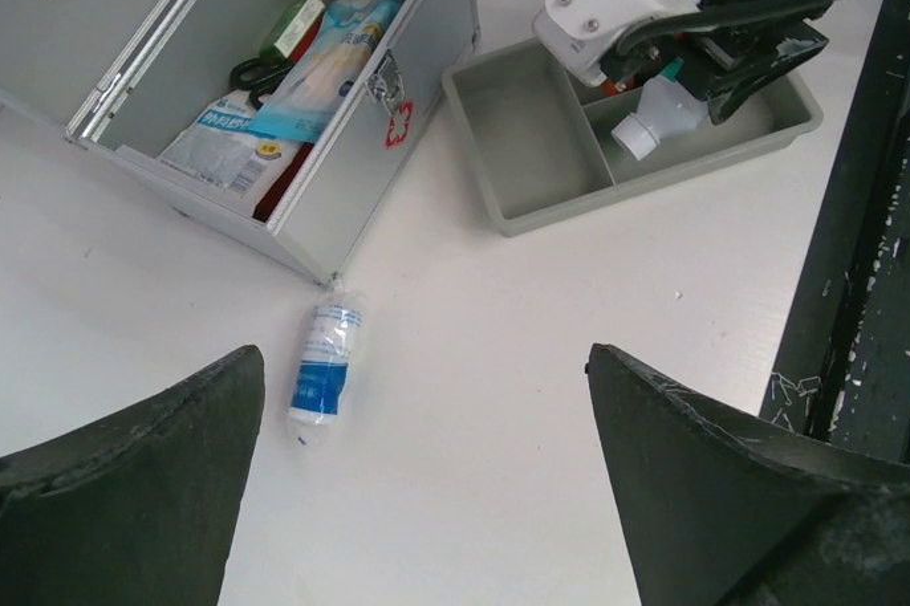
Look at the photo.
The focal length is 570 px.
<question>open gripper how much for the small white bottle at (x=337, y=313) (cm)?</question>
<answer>Somewhere near 3 cm.</answer>
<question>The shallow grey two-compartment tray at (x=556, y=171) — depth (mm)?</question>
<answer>That's 436 mm.</answer>
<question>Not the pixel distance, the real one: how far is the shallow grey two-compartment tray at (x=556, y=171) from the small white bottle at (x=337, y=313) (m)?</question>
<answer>Around 0.20 m.</answer>
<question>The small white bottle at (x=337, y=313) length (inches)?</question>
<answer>It comes to about 4 in.</answer>
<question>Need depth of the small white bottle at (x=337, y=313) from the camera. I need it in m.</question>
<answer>The small white bottle at (x=337, y=313) sits about 0.40 m away.</answer>
